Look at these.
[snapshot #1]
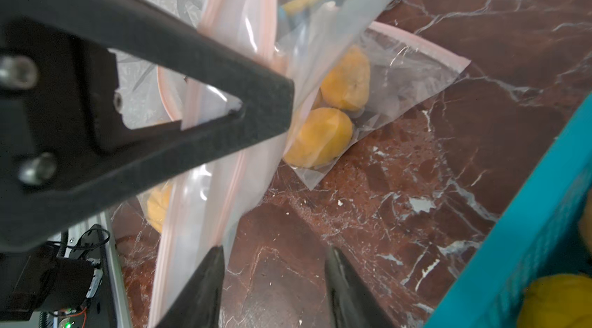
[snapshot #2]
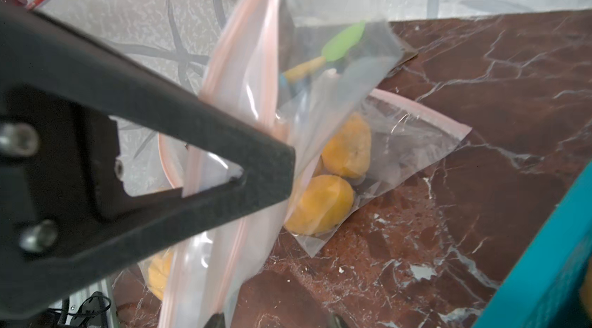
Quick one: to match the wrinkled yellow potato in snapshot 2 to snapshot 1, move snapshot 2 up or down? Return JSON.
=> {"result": "up"}
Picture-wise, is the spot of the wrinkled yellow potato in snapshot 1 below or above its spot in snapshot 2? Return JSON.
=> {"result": "above"}
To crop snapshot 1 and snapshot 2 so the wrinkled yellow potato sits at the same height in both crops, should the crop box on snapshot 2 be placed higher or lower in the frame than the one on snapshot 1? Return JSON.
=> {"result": "lower"}
